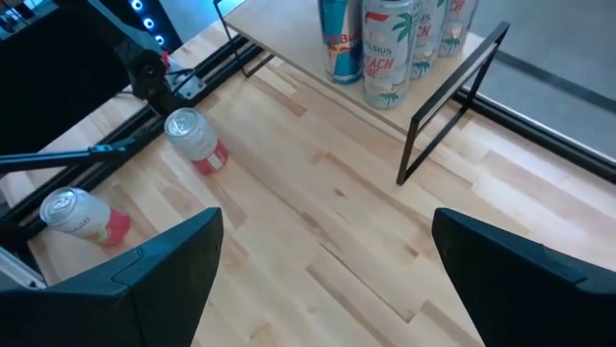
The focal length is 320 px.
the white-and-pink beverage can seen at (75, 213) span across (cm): 6.2
